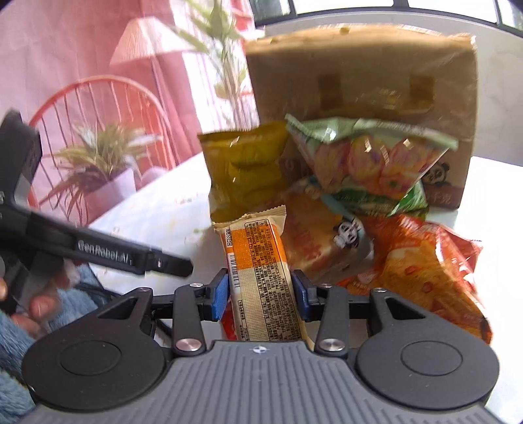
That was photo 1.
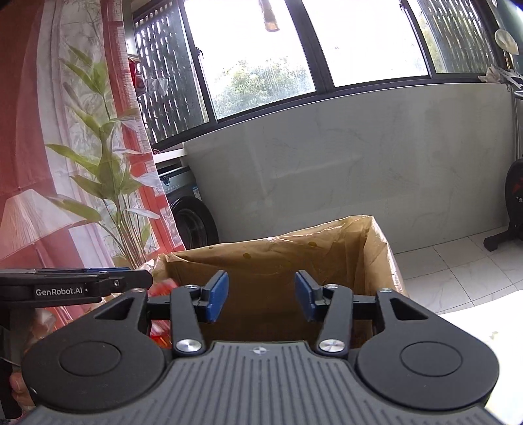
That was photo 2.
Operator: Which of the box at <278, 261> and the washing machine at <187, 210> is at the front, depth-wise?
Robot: the box
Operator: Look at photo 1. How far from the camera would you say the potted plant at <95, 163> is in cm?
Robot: 44.8 centimetres
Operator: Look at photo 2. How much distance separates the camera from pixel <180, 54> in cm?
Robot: 141.5 centimetres
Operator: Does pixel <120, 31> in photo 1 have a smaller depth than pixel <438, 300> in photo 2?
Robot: yes
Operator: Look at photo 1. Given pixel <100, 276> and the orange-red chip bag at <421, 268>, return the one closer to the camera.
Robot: the orange-red chip bag at <421, 268>
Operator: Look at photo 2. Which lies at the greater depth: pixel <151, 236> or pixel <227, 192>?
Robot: pixel <227, 192>
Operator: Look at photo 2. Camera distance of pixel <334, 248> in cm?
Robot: 26.5 centimetres
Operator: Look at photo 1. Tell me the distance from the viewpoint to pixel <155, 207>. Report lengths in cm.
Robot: 42.9 centimetres
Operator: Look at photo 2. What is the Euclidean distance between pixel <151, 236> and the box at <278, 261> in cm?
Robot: 57.4 centimetres
